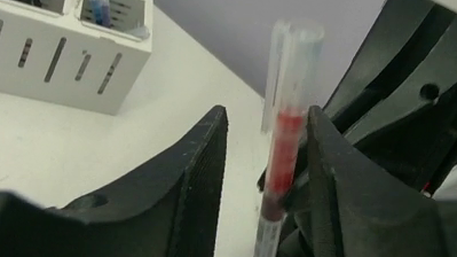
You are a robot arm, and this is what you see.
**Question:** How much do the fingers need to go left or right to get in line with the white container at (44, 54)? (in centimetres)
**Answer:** For the white container at (44, 54): 26 centimetres to the left.

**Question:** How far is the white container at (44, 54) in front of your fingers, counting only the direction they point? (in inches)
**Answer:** Around 10 inches forward.

